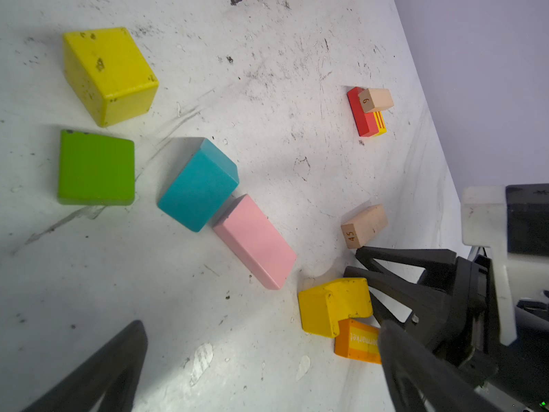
<question>Work out whether the teal block seen at [198, 185] or the green block seen at [96, 167] is the more distant one.
A) the green block
B) the teal block</question>
<answer>B) the teal block</answer>
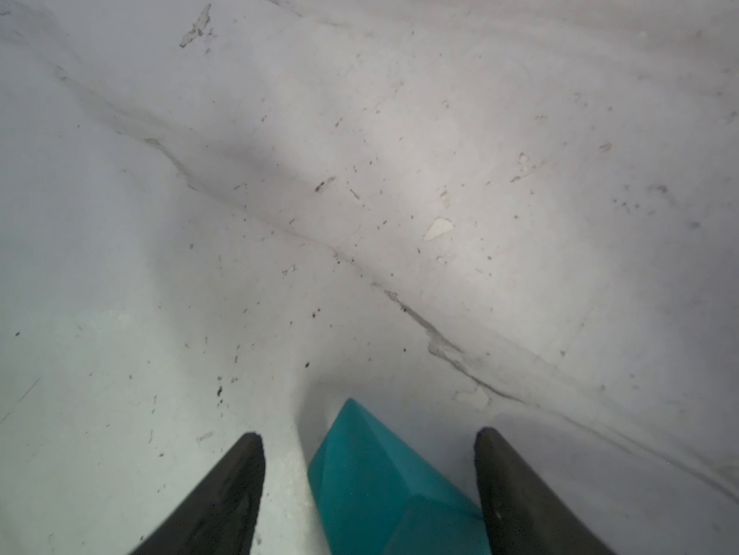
<question>Work out whether the spot at [124, 525] or the spot at [711, 465] is the more distant one.
A) the spot at [711, 465]
B) the spot at [124, 525]</question>
<answer>B) the spot at [124, 525]</answer>
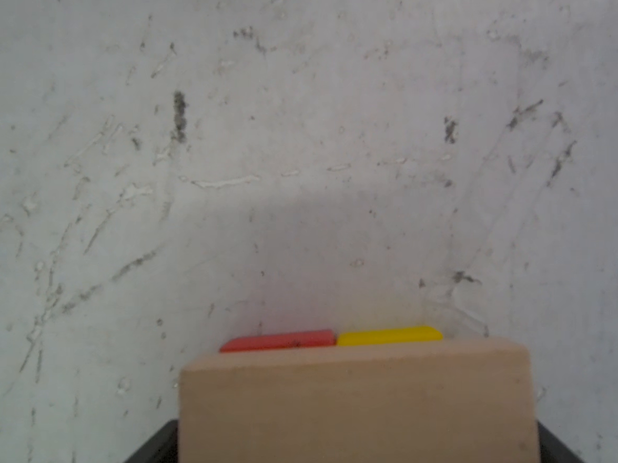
<question>Work out whether the spot at [415, 430] or the spot at [7, 130] is the more distant one.
A) the spot at [7, 130]
B) the spot at [415, 430]</question>
<answer>A) the spot at [7, 130]</answer>
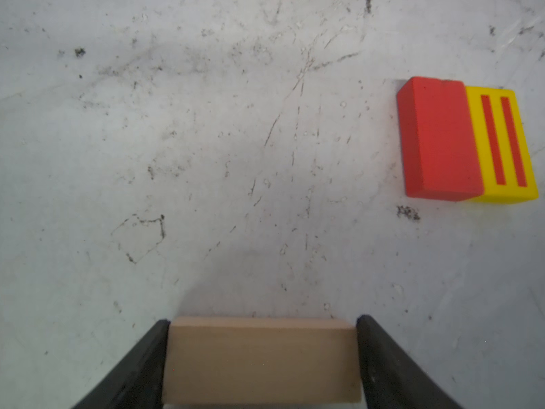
<question>Work out whether the spot at [195, 147] or the tan bar seen at [262, 359] is the more distant one.
A) the spot at [195, 147]
B) the tan bar seen at [262, 359]</question>
<answer>A) the spot at [195, 147]</answer>
